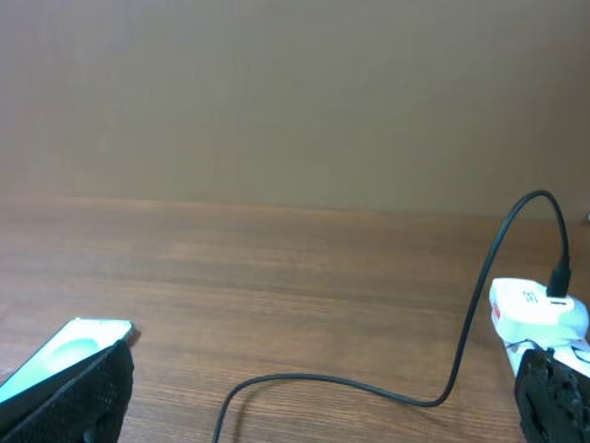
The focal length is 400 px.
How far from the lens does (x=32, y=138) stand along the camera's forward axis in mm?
702

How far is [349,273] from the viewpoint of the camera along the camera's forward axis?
0.475 m

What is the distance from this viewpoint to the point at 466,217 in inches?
23.91

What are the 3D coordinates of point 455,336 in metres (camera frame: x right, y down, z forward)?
(0.153, 0.110, 0.369)

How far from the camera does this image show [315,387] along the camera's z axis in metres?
0.325

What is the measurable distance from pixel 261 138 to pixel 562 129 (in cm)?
43.9

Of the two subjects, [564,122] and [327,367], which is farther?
[564,122]

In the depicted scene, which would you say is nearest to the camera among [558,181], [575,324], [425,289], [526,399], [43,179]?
[526,399]

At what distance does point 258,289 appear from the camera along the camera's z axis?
453 mm

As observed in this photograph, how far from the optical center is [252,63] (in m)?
0.578

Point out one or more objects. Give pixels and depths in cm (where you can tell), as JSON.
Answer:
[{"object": "cable", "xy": [465, 332]}, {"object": "socket", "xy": [538, 313], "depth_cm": 30.8}]

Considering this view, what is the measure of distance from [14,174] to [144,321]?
51.5 cm

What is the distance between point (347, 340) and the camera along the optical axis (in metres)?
0.373

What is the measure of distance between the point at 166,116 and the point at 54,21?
0.202 meters

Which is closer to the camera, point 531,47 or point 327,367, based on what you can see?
point 327,367

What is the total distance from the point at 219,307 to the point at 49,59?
1.622 ft

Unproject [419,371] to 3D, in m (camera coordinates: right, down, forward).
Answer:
(0.107, 0.128, 0.334)

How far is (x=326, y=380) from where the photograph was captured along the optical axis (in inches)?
13.00
